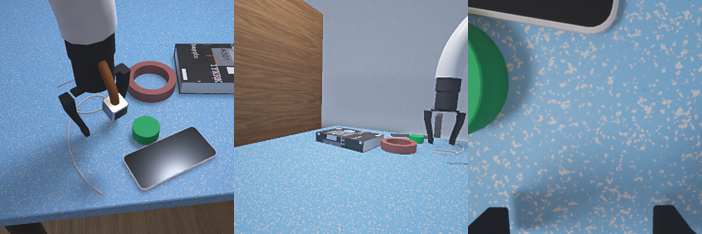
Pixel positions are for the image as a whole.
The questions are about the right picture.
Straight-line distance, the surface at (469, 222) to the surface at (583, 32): 4.1 in.
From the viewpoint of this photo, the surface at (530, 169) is 4.7 in away.
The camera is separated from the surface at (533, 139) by 4.6 in.
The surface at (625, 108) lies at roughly 4.3 in from the camera.
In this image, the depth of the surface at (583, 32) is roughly 4.0 in.
